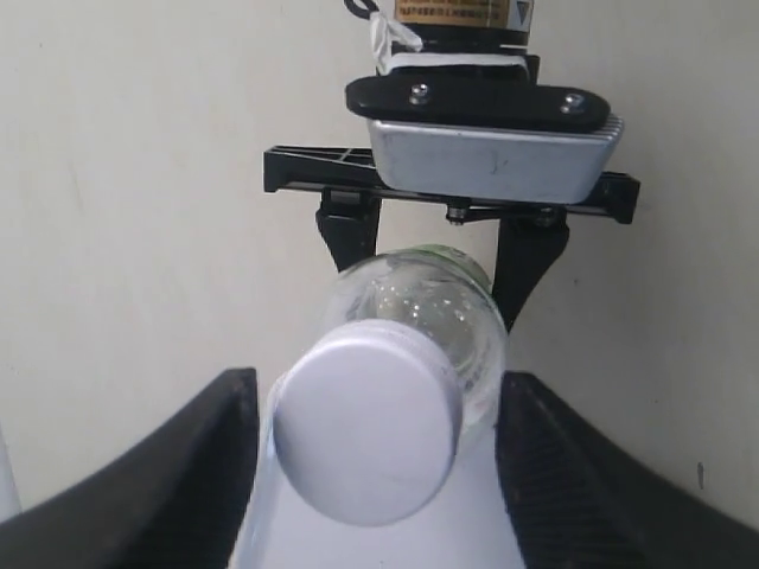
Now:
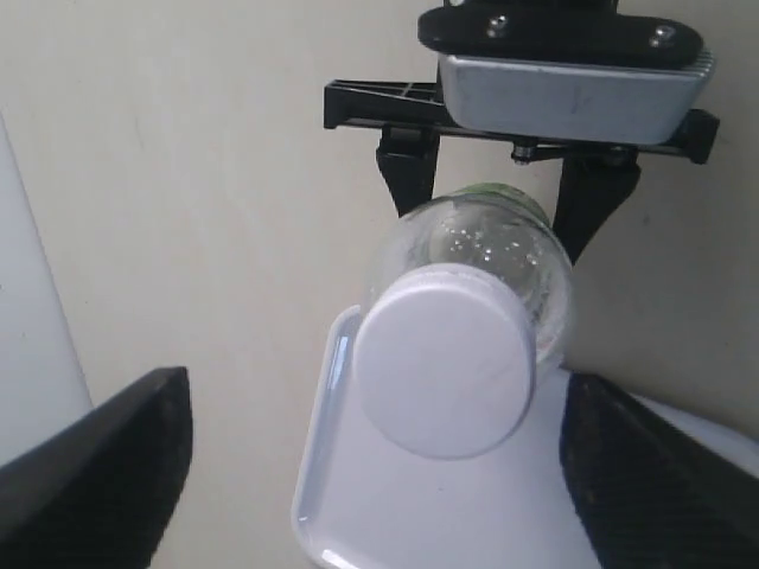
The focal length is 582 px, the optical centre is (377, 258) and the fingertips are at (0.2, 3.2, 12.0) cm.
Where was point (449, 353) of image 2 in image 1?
[371, 410]
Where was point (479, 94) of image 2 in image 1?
[405, 157]
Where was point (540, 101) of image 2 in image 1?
[461, 163]
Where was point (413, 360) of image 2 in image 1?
[335, 418]
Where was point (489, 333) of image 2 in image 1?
[411, 391]
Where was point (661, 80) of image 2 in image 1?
[573, 143]
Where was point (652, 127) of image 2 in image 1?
[569, 187]
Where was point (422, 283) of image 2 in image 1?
[344, 338]
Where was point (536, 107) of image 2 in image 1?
[458, 169]
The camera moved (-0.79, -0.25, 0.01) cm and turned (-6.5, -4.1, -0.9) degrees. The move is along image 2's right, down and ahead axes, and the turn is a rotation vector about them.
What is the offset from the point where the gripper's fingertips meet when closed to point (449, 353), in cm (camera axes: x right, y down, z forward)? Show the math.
In image 1: (371, 410)
Lens distortion: small
With the camera's turn undone = (371, 410) rotated by (6.5, 4.1, 0.9) degrees = (411, 342)
Parallax in x = 411 - 449 = -38 px
Pixels from centre = 411 - 377 = 34 px
Depth = (focal length * move right - pixels from centre * move ahead) / parallax = (582 * (-0.79) - 34 * 0.01) / (-38) = (-459.78 - 0.34) / (-38) = -460.12 / (-38) = 12.1 cm
Right of the camera = (x - centre x) * depth / focal length = (449 - 377) * 12.1 / 582 = 1.5 cm
Down from the camera = (y - centre y) * depth / focal length = (353 - 258) * 12.1 / 582 = 2.0 cm
From the fingertips = (right, down, depth) - fingertips = (1.5, 2.0, 12.1) - (0.2, 3.2, 12.0) = (1.3, -1.2, 0.1) cm
Between the fingers? maybe
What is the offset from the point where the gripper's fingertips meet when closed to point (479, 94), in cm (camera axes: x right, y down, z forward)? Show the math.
In image 1: (405, 157)
Lens distortion: small
With the camera's turn undone = (405, 157) rotated by (6.5, 4.1, 0.9) degrees = (450, 87)
Parallax in x = 450 - 479 = -29 px
Pixels from centre = 450 - 377 = 73 px
Depth = (focal length * move right - pixels from centre * move ahead) / parallax = (582 * (-0.79) - 73 * 0.01) / (-29) = (-459.78 - 0.73) / (-29) = -460.51 / (-29) = 15.9 cm
Right of the camera = (x - centre x) * depth / focal length = (479 - 377) * 15.9 / 582 = 2.8 cm
Down from the camera = (y - centre y) * depth / focal length = (94 - 258) * 15.9 / 582 = -4.5 cm
From the fingertips = (right, down, depth) - fingertips = (2.8, -4.5, 15.9) - (0.2, 3.2, 12.0) = (2.6, -7.7, 3.9) cm
Between the fingers? no
